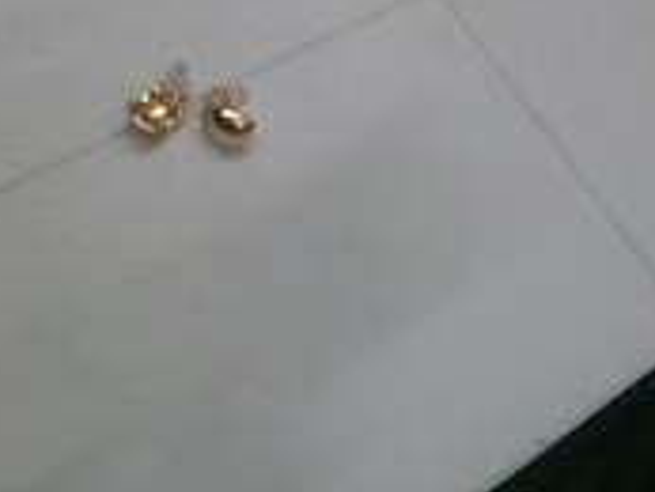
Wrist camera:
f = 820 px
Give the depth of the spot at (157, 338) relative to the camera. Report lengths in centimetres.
16.6 cm.
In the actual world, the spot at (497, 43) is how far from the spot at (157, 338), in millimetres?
115 mm.
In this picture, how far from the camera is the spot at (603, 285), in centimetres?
19.4 cm.
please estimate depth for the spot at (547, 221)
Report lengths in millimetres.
197 mm.
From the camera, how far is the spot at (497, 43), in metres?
0.213 m.
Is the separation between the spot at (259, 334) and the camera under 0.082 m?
No.
